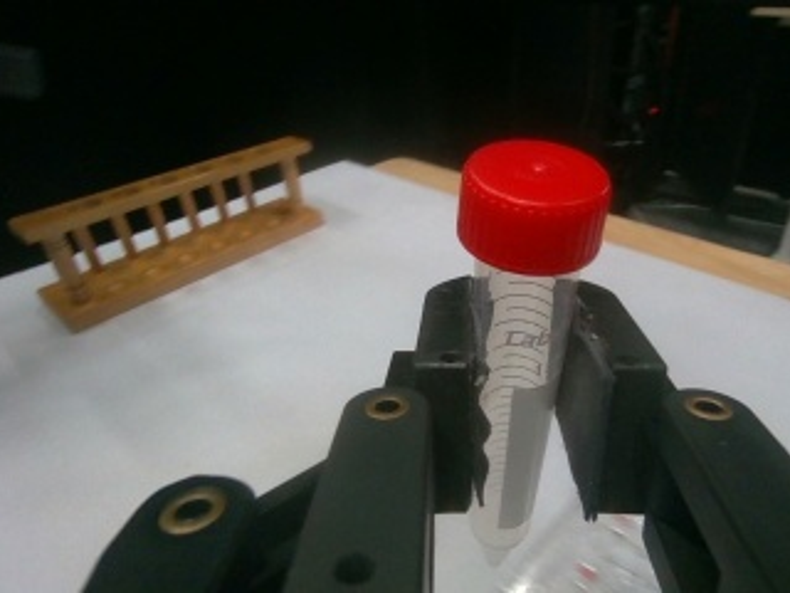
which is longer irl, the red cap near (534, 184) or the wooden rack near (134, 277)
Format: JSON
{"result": "wooden rack"}

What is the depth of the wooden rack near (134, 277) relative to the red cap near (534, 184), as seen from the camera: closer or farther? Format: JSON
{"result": "farther"}

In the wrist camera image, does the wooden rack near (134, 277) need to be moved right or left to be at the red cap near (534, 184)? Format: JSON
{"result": "right"}

